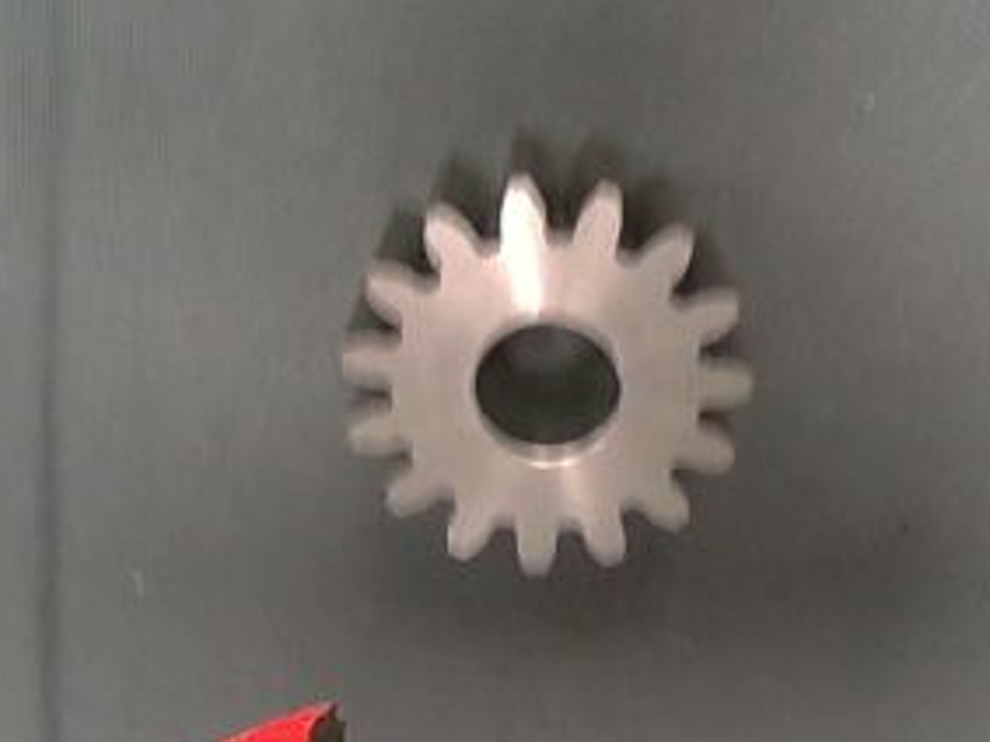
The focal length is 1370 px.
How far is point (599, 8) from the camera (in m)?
0.152
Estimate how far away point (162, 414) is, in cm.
16.8
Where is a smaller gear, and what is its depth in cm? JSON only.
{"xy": [547, 386], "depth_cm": 14.8}
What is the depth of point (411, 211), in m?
0.160
